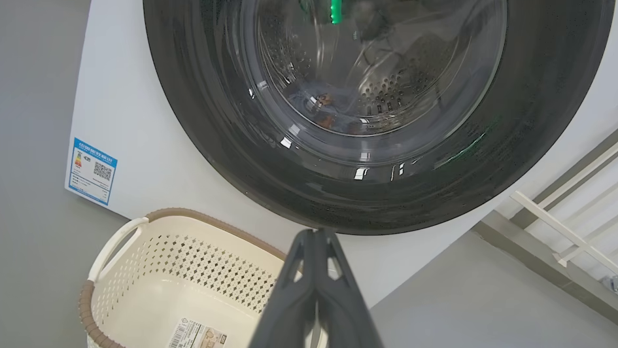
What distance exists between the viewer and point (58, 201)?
534mm

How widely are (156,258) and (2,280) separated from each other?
18.6 cm

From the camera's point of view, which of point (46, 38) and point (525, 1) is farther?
point (46, 38)

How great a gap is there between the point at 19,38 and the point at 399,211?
0.894 m

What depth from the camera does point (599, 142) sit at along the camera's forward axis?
4.091 feet

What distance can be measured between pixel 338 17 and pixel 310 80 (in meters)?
0.083

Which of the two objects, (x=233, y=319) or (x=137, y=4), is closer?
(x=137, y=4)

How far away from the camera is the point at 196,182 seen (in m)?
0.491

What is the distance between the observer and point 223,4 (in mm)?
351

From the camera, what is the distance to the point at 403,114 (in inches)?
16.56

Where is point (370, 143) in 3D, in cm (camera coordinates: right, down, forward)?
(8.5, -4.1, 43.9)

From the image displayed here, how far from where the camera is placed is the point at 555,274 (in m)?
1.430

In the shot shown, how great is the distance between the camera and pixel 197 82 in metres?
0.378

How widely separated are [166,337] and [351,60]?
1.511 feet

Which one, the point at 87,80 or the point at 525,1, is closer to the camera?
the point at 525,1

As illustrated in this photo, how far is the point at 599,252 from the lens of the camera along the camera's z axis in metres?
1.487

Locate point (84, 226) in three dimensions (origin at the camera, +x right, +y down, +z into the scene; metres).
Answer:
(-0.364, 0.086, 0.525)

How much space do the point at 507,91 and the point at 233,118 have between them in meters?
0.317

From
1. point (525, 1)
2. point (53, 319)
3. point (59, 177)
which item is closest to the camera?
point (525, 1)

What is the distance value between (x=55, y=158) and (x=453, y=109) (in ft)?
2.185

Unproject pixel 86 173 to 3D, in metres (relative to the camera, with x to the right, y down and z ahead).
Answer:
(-0.348, 0.000, 0.509)

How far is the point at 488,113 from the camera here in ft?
1.172

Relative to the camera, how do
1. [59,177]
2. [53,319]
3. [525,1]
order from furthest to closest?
1. [59,177]
2. [53,319]
3. [525,1]
